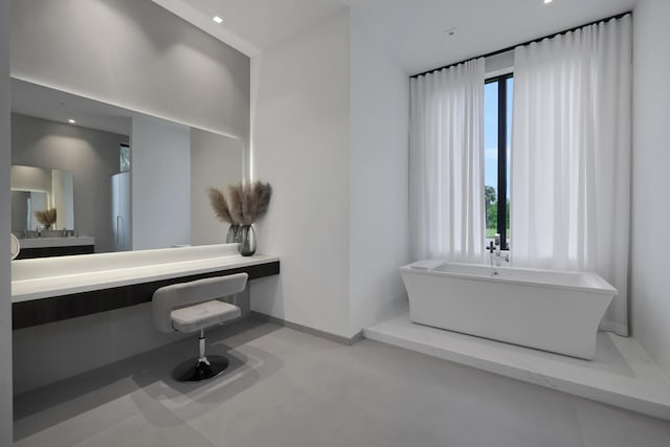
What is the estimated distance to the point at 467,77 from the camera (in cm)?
347

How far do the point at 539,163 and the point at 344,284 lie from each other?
242 cm

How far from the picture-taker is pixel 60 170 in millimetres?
2281

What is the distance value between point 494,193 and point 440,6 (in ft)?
6.93

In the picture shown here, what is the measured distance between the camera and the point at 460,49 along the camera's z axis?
3.26 meters

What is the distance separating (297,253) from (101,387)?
1.81 metres

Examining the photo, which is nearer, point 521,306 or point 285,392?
point 285,392

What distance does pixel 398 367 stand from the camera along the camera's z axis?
2.32 m

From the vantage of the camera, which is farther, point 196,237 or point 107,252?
point 196,237

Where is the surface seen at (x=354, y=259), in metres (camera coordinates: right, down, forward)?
(0.18, 0.34, 2.78)

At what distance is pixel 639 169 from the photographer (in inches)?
98.9

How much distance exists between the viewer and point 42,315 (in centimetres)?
163

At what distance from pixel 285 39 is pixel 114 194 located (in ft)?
7.46

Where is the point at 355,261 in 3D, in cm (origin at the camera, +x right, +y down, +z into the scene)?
(20, 36, 279)

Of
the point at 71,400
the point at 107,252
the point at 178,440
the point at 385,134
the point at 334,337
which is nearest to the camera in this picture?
the point at 178,440

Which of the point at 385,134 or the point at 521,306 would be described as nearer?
the point at 521,306

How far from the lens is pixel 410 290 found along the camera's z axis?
9.88 ft

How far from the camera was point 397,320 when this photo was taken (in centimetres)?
315

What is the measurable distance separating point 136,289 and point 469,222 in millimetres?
3373

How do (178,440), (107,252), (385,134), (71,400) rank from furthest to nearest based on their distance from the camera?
(385,134) → (107,252) → (71,400) → (178,440)

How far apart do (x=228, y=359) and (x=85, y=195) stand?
1.78 meters

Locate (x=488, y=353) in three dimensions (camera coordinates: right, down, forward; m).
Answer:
(1.25, 1.06, 2.38)

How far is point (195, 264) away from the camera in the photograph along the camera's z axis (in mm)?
2727
